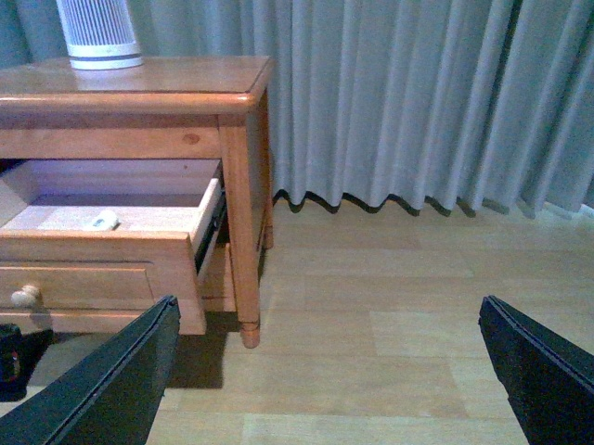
**Does reaching the knob at (28, 297) mean moving the hand left or right? Tell me briefly.**
Left.

**fingertips to the knob at (28, 297), forward component along the tool axis only? (in centimetres) Tell me briefly.**
Still 22.5 cm.

